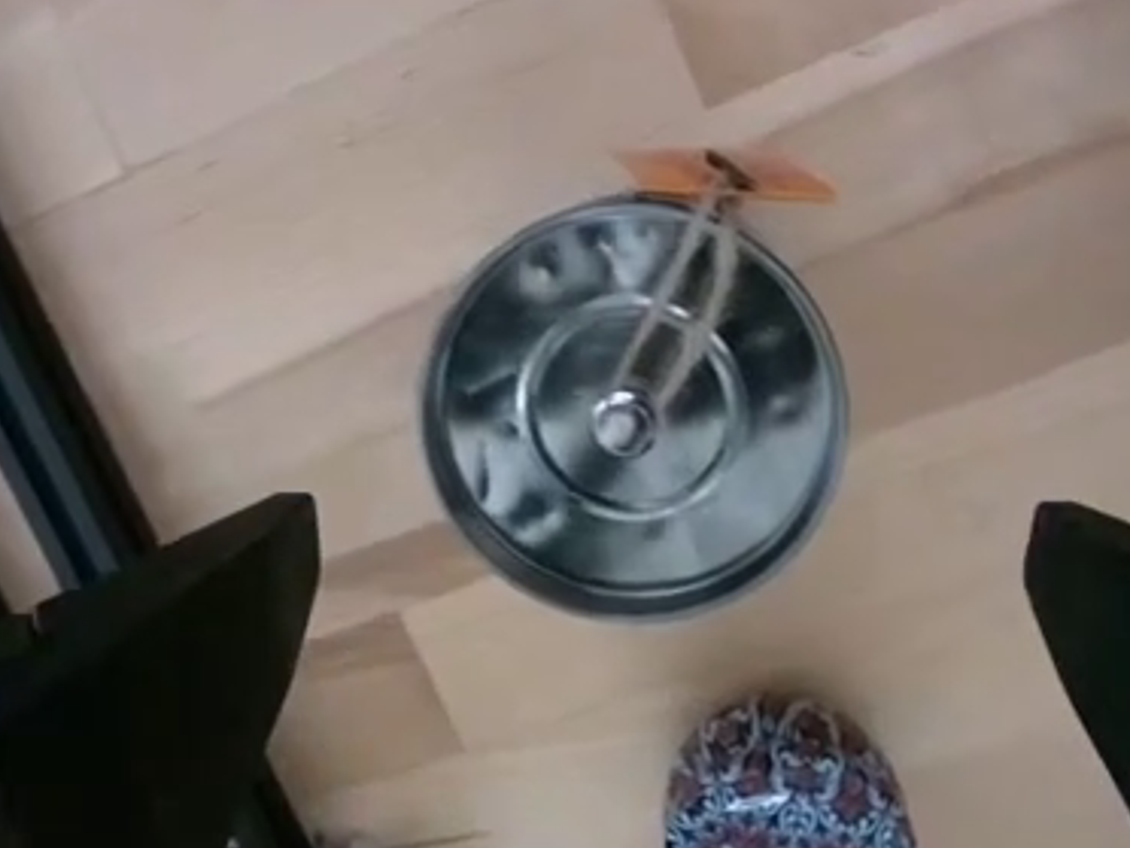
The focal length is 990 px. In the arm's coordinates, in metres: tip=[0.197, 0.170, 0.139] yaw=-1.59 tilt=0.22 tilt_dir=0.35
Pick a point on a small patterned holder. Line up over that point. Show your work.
Small patterned holder: pixel (791, 794)
Where the gripper would land: (665, 358)
Offset right in the picture ≈ 0.031 m
Offset up in the picture ≈ -0.102 m
Picture right, in the arm's axes = (cos(yaw), sin(yaw)) = (cos(-1.59), sin(-1.59)) = (-0.019, -1.000)
Picture up, in the arm's axes = (-sin(yaw), cos(yaw)) = (1.000, -0.019)
Move = offset right × picture right + offset up × picture up = 0.031 × (-0.019, -1.000) + (-0.102) × (1.000, -0.019) = (-0.103, -0.029) m
Goal = tip + move = (0.197, 0.170) + (-0.103, -0.029) = (0.094, 0.141) m
Length of the move = √((-0.103)² + (-0.029)²) = 0.107 m
Lined up to begin with (within 0.02 m)? 0.107 ≥ 0.02, so no
